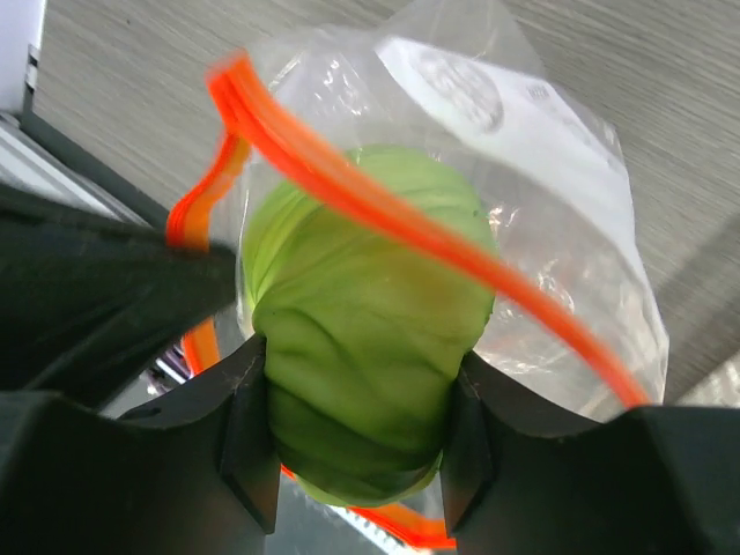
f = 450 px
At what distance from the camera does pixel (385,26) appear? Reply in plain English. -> The camera sees pixel (385,26) at a depth of 29.7 cm.
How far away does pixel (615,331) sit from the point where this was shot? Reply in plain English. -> In this image, the depth of pixel (615,331) is roughly 28.9 cm.
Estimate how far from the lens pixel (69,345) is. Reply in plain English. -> Seen from the camera, pixel (69,345) lies at a depth of 12.2 cm.
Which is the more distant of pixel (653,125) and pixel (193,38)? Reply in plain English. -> Out of pixel (653,125) and pixel (193,38), the one further from the camera is pixel (193,38).
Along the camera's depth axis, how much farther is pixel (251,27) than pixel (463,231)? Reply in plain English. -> The depth offset of pixel (251,27) relative to pixel (463,231) is 21.9 cm.
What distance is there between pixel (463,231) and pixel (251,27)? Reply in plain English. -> From pixel (463,231) to pixel (251,27) it is 30.2 cm.
